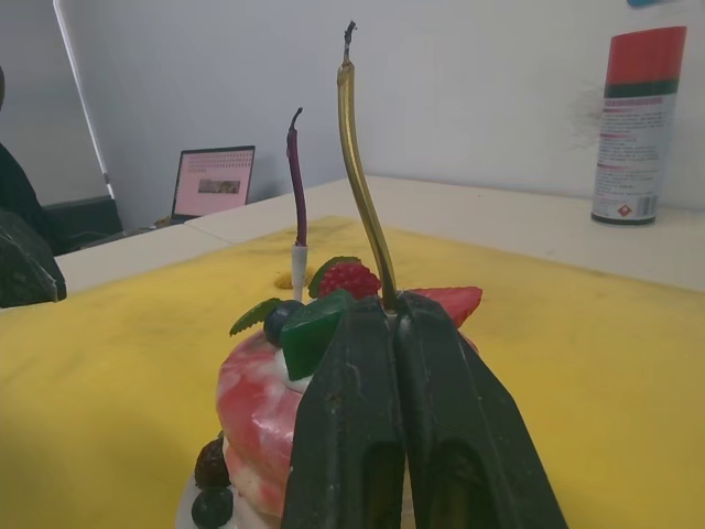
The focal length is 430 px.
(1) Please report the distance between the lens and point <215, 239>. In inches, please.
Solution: Roughly 20.9 in from the viewpoint.
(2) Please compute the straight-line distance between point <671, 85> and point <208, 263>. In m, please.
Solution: I get 0.477 m.
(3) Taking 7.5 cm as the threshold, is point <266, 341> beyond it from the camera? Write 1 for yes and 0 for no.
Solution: 1
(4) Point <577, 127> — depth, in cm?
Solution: The camera is 56.0 cm from point <577, 127>.
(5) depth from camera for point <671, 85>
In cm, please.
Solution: About 40.9 cm.
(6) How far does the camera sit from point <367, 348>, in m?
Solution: 0.072 m or so.
